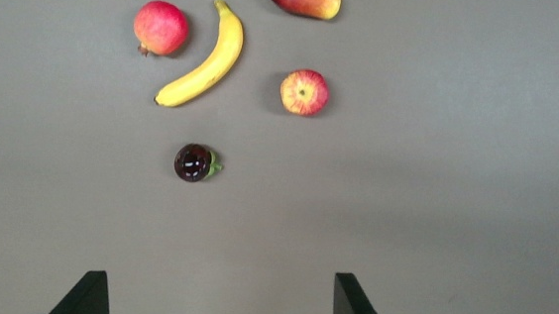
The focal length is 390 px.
- the apple @ 304,91 breadth: 6.9 centimeters
- the plain red fruit @ 161,27 width estimate: 7.9 centimeters
- sensor-to-apple @ 304,91 distance: 55.6 centimeters
